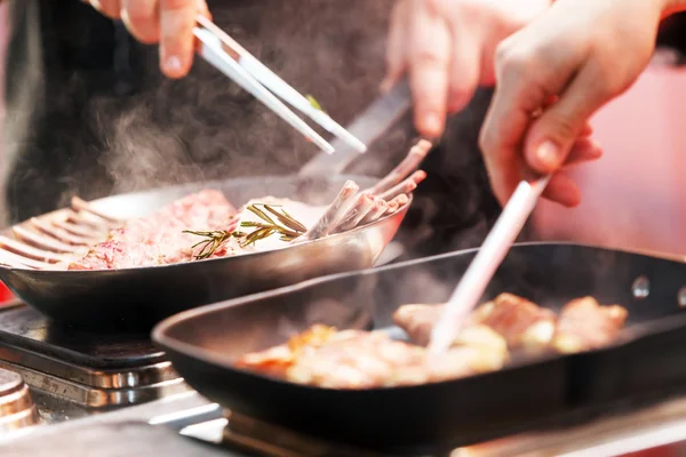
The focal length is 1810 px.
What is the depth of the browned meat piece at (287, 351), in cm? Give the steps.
Edge pixels: (245, 368), (336, 328)
Physical size ≈ 5.6 cm
Apparent size = √((336 − 245)² + (368 − 328)²) = 99 px
Depth = focal length × physical size ÷ apparent size = 1810 × 5.6 ÷ 99 = 102.4 cm
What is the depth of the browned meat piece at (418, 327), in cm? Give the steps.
Edge pixels: (392, 315), (440, 315)
Physical size ≈ 2.8 cm
Apparent size = 440 − 392 = 48 px
Depth = focal length × physical size ÷ apparent size = 1810 × 2.8 ÷ 48 = 105.6 cm
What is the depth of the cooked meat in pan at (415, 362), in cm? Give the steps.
Edge pixels: (248, 370), (623, 308)
Physical size ≈ 21.7 cm
Apparent size = √((623 − 248)² + (370 − 308)²) = 380 px
Depth = focal length × physical size ÷ apparent size = 1810 × 21.7 ÷ 380 = 103.4 cm
